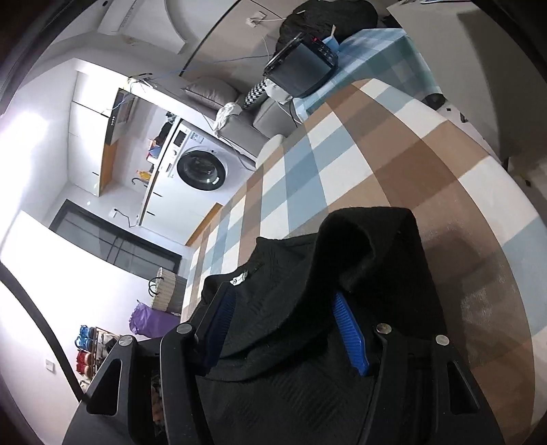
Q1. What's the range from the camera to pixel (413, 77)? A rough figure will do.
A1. 2ft

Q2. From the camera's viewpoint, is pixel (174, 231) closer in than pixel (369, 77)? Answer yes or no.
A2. No

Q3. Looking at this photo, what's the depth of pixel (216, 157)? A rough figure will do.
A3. 7ft

